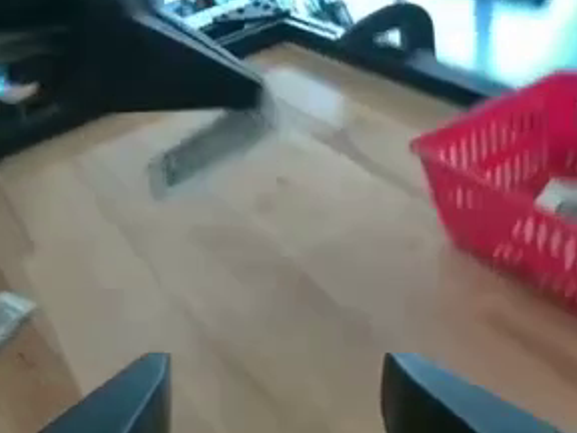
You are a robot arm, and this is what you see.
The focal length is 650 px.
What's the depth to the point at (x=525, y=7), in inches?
That's 122.0 inches.

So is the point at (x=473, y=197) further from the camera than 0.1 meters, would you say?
Yes.

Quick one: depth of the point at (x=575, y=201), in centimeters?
The point at (x=575, y=201) sits about 34.1 centimeters away.

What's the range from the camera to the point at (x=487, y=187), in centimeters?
It's roughly 30.6 centimeters from the lens.

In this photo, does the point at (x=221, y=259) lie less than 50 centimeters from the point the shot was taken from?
Yes.

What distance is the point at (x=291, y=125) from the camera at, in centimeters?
Somewhere near 51.4 centimeters.

